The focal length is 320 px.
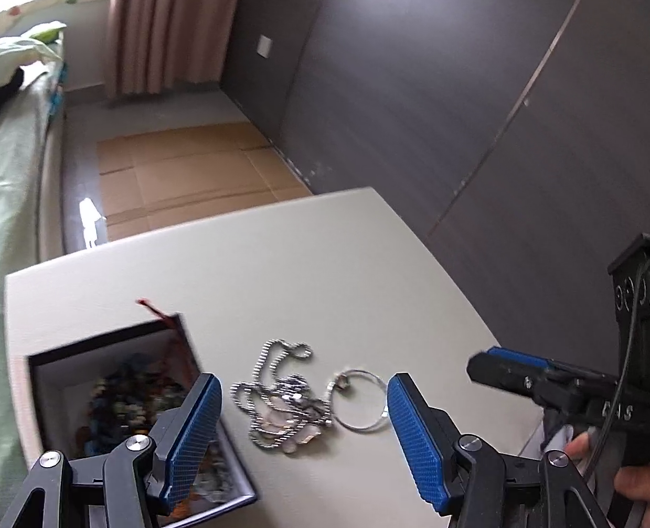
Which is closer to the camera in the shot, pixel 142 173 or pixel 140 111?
pixel 142 173

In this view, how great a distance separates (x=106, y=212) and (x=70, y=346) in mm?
847

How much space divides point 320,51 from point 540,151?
727 millimetres

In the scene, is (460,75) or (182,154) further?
(182,154)

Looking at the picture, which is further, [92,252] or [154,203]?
[154,203]

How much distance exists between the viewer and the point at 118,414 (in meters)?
0.140

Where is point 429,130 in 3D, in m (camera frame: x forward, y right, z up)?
(0.687, 0.247, 0.315)

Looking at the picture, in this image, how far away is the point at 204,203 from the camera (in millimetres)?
923

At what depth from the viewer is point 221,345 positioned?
8.85 inches

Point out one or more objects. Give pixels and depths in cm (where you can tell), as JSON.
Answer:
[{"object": "pale tabletop", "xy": [315, 271], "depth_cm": 30.0}, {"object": "red cord", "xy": [157, 313]}]

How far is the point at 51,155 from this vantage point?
54.5 centimetres

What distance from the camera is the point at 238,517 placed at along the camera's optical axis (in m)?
0.150

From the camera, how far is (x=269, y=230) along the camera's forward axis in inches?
12.41

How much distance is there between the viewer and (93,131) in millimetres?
999

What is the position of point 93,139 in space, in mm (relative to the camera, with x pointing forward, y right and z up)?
(970, -896, 523)

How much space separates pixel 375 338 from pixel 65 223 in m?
0.930

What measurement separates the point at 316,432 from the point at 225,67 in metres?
1.714

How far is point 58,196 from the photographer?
0.605 metres
